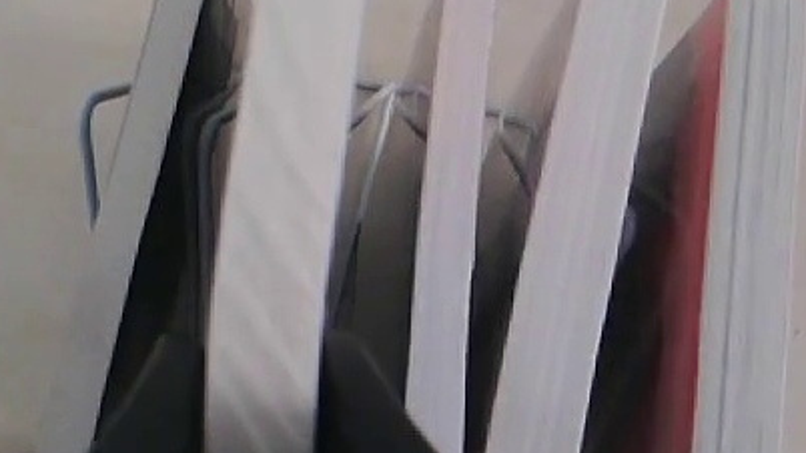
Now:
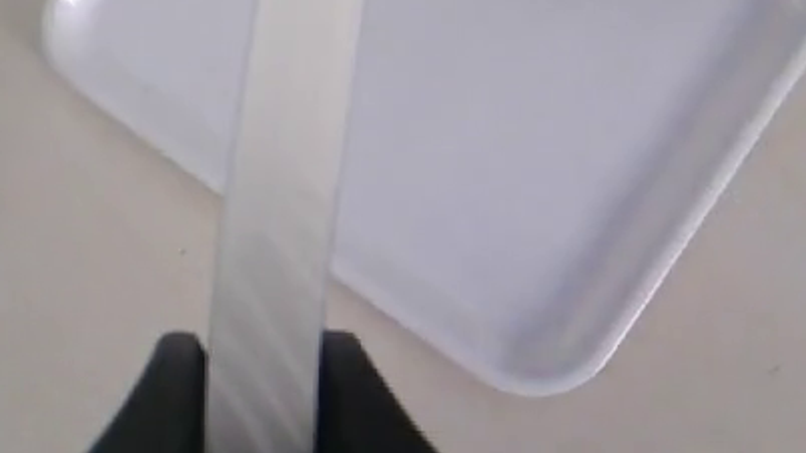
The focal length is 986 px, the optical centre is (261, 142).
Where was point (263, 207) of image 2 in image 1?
moved
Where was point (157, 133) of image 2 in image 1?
out of view
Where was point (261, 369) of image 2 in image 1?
moved
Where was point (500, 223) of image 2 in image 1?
out of view
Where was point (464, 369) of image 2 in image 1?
out of view
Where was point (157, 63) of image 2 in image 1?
out of view
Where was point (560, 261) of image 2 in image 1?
out of view
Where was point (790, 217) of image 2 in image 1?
out of view
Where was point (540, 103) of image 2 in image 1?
out of view
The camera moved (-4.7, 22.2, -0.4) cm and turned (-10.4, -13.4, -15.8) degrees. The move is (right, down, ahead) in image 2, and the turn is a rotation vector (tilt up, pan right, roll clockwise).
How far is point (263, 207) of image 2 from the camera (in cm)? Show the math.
In image 1: it moved, so can't triangulate
Depth ≈ 9.4 cm
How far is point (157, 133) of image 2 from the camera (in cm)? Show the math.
In image 1: out of view, so can't triangulate
Depth ≈ 40.4 cm
